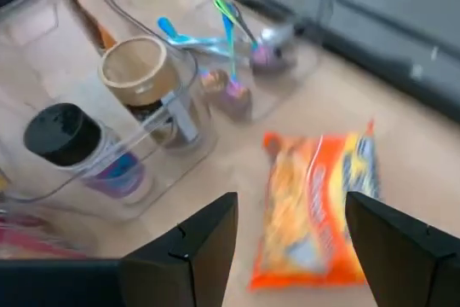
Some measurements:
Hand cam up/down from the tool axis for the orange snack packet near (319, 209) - Down.
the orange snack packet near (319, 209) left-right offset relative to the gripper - 33 mm right.
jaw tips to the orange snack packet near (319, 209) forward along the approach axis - 96 mm.
